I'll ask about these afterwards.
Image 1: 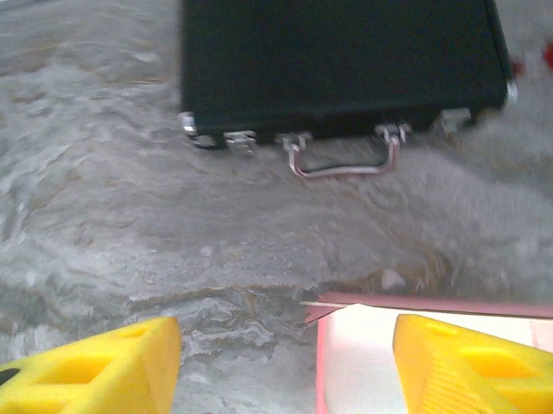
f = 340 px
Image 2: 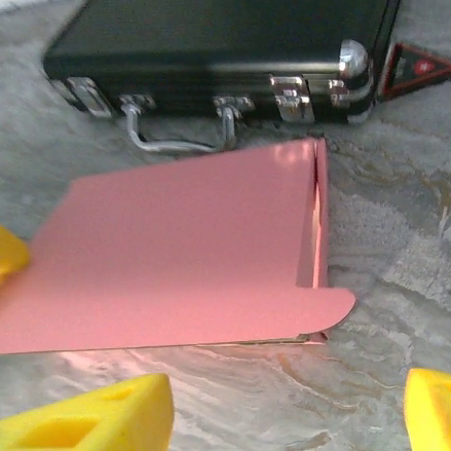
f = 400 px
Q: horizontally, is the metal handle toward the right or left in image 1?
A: right
